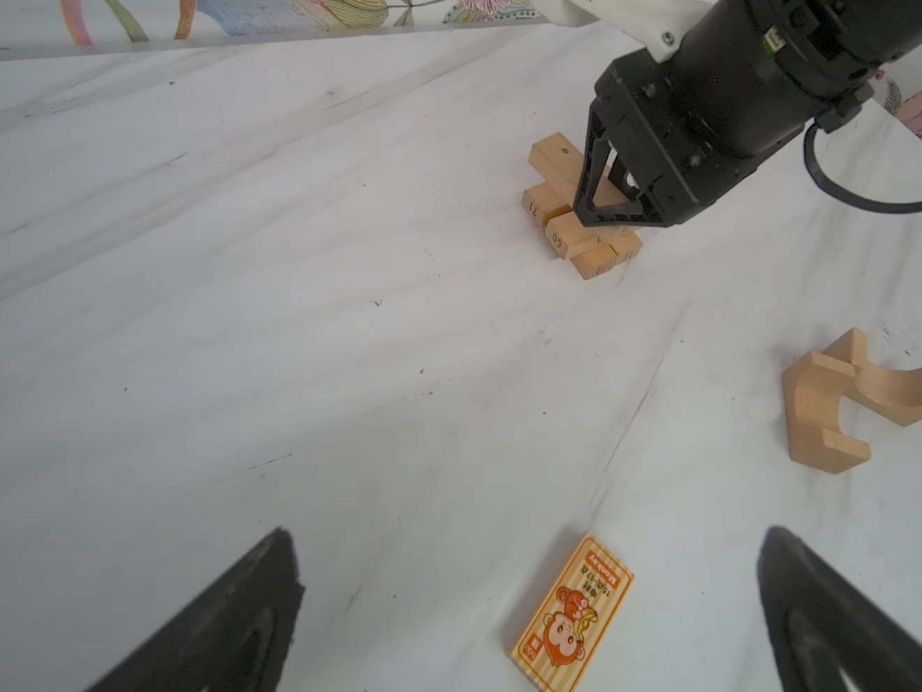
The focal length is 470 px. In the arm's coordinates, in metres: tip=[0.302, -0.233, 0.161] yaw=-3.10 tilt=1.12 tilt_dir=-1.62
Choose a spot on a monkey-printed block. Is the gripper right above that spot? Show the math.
Monkey-printed block: pixel (557, 643)
Spot straight below the gripper: (465, 621)
Error right in the image ≈ 0.039 m
Error up in the image ≈ -0.008 m
Image right, in the arm's axes = (cos(yaw), sin(yaw)) = (cos(-3.10), sin(-3.10)) = (-0.999, -0.042)
Image up, in the arm's axes = (-sin(yaw), cos(yaw)) = (0.042, -0.999)
Move = error right × image right + error up × image up = 0.039 × (-0.999, -0.042) + (-0.008) × (0.042, -0.999) = (-0.039, 0.006) m
New position = tip + move = (0.302, -0.233) + (-0.039, 0.006) = (0.263, -0.227) m
Length of the move = √((-0.039)² + 0.006²) = 0.039 m
Lined up (within 0.02 m)? 0.039 ≥ 0.02, so no
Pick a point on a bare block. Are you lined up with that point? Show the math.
Bare block: pixel (818, 378)
Spot straight below the gripper: (465, 621)
Error right in the image ≈ 0.211 m
Error up in the image ≈ 0.118 m
Image right, in the arm's axes = (cos(yaw), sin(yaw)) = (cos(-3.10), sin(-3.10)) = (-0.999, -0.042)
Image up, in the arm's axes = (-sin(yaw), cos(yaw)) = (0.042, -0.999)
Move = error right × image right + error up × image up = 0.211 × (-0.999, -0.042) + 0.118 × (0.042, -0.999) = (-0.206, -0.127) m
New position = tip + move = (0.302, -0.233) + (-0.206, -0.127) = (0.096, -0.360) m
Length of the move = √((-0.206)² + (-0.127)²) = 0.242 m
Lined up (within 0.02 m)? 0.242 ≥ 0.02, so no
